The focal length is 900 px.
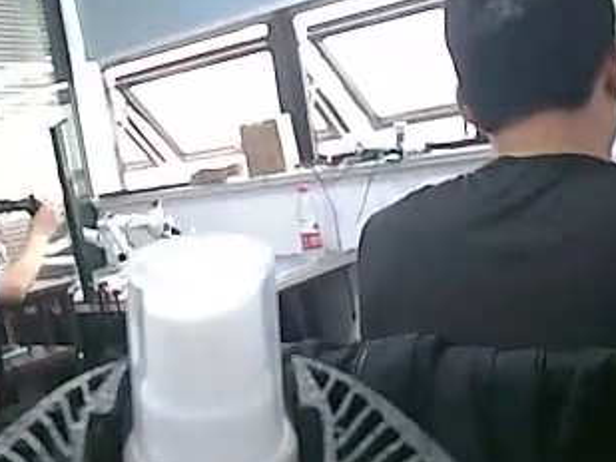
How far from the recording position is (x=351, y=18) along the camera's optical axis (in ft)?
9.216

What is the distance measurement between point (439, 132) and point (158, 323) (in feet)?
8.659

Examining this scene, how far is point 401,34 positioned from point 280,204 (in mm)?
674

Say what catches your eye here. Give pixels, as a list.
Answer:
- window (405, 60)

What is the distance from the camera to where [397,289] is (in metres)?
0.851

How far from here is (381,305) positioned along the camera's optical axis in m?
0.868

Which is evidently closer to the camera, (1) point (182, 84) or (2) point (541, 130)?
(2) point (541, 130)

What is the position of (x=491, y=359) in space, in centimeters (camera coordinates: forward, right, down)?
(68.8, 14.0, 9.8)

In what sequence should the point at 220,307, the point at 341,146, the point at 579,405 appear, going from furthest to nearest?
the point at 341,146, the point at 579,405, the point at 220,307

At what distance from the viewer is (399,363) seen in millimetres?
708

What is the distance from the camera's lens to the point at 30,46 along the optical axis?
3584mm

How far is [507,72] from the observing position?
2.748 feet

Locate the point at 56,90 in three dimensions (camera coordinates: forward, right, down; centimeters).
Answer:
(363.8, -102.1, -57.1)

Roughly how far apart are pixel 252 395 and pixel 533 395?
1.916 ft

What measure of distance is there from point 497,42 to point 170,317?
0.773 meters

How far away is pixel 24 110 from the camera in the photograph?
3.557m

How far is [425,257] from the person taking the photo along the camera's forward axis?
0.833 metres

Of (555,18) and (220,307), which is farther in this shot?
(555,18)
